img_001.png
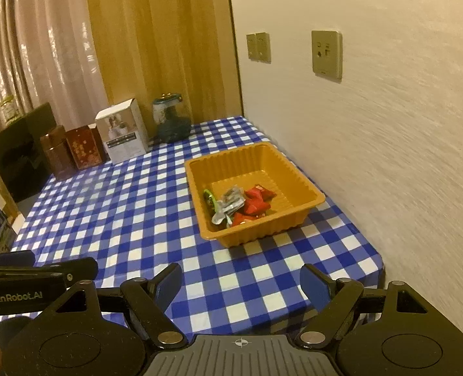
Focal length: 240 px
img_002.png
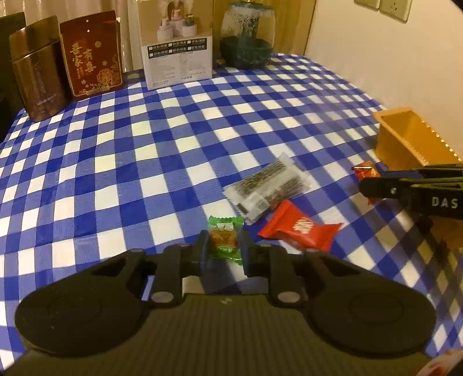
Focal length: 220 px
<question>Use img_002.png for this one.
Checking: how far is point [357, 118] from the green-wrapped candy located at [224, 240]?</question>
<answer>roughly 375 millimeters</answer>
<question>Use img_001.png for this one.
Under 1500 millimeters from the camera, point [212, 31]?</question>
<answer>yes</answer>
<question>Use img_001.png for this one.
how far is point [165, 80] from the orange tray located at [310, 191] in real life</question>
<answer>roughly 684 millimeters</answer>
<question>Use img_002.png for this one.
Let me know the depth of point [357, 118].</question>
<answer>roughly 357 millimeters</answer>
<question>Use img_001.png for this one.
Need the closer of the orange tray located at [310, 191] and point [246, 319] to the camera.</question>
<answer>point [246, 319]</answer>
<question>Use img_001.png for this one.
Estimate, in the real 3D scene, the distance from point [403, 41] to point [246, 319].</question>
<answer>roughly 418 millimeters</answer>
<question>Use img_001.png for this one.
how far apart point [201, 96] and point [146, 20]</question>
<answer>roughly 371 millimeters</answer>
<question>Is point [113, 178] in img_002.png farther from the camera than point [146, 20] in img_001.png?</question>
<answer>no</answer>
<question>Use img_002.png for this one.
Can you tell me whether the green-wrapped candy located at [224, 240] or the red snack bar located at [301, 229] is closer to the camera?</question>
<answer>the green-wrapped candy</answer>
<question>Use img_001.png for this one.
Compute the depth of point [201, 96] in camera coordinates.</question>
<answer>roughly 885 millimeters</answer>
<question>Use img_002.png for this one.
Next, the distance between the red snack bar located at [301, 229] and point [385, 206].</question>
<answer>roughly 153 millimeters</answer>
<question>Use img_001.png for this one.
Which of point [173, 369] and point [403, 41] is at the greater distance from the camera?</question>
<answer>point [403, 41]</answer>
